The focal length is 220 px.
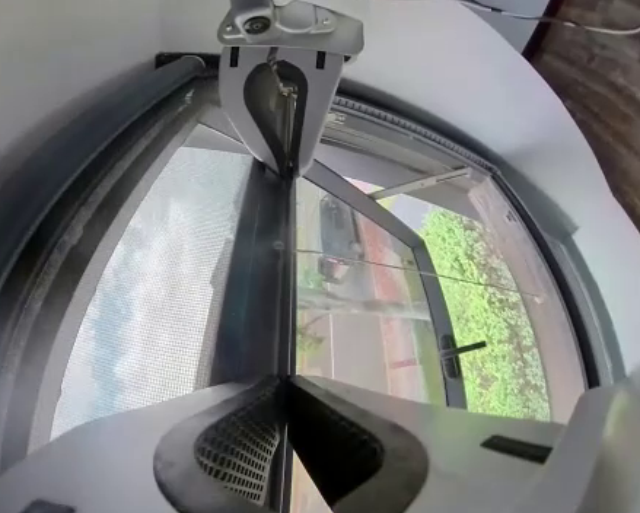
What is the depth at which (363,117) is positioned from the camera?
43.6cm

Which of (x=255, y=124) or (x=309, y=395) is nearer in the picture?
(x=309, y=395)

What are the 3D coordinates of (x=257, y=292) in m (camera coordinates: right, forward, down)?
(-0.034, 0.116, 0.020)

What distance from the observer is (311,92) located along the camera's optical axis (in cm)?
13.6

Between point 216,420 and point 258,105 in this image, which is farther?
point 258,105

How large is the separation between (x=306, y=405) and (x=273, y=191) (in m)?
0.14

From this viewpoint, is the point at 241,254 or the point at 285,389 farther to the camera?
the point at 241,254

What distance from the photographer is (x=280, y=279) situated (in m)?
0.13

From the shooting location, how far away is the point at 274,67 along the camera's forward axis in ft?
0.44

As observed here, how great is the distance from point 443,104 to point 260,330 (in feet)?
1.99

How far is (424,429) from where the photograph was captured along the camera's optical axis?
0.169ft

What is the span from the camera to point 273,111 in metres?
0.16

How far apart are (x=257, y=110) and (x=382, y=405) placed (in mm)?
196

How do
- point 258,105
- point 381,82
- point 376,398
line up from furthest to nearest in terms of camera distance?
point 381,82
point 258,105
point 376,398

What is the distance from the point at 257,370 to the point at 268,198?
0.365ft

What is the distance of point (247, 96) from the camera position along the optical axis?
0.14 m

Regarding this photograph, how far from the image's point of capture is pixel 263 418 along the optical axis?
0.07m

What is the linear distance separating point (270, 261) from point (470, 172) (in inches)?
26.60

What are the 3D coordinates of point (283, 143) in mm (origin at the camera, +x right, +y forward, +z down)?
(-27, 169, -93)

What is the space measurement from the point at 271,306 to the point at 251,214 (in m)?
0.06

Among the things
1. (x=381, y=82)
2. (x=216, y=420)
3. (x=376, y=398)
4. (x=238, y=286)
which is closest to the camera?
(x=216, y=420)

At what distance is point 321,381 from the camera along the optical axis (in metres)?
0.09

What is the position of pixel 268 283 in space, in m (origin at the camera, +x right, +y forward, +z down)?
(-0.029, 0.121, 0.015)
